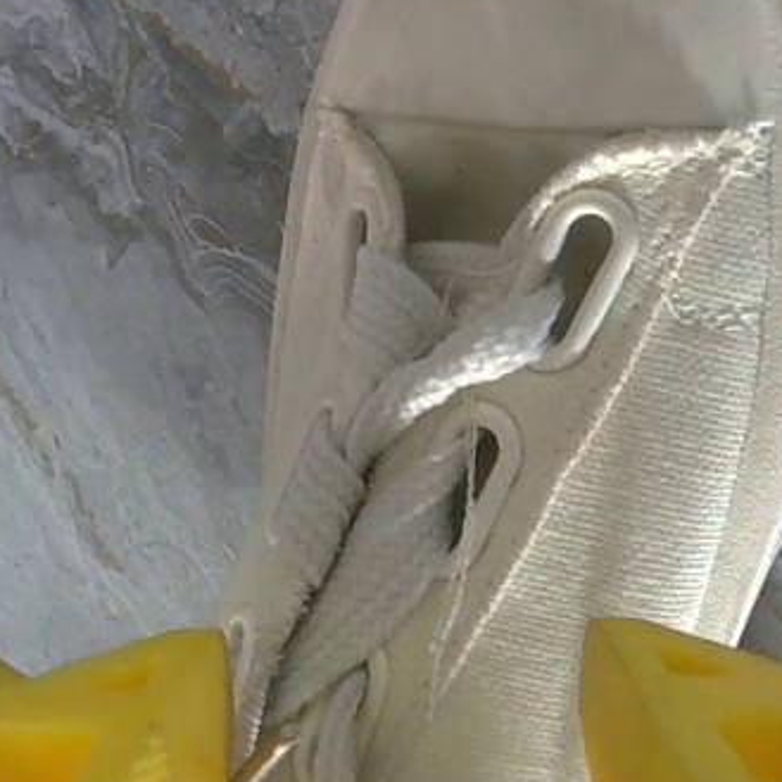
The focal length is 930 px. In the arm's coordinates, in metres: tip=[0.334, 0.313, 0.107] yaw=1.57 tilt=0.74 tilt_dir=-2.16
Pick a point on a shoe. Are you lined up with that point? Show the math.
Shoe: at (614, 131)
Going straight down, the gripper lands at: (550, 585)
Error right in the picture ≈ 0.007 m
Error up in the picture ≈ 0.056 m
Picture right, in the arm's axes = (cos(yaw), sin(yaw)) = (cos(1.57), sin(1.57)) = (0.001, 1.000)
Picture up, in the arm's axes = (-sin(yaw), cos(yaw)) = (-1.000, 0.001)
Move = error right × picture right + error up × picture up = 0.007 × (0.001, 1.000) + 0.056 × (-1.000, 0.001) = (-0.056, 0.007) m
Target = tip + move = (0.334, 0.313) + (-0.056, 0.007) = (0.278, 0.320) m
Distance to move = √((-0.056)² + 0.007²) = 0.056 m
Lined up (within 0.02 m)? 0.056 ≥ 0.02, so no
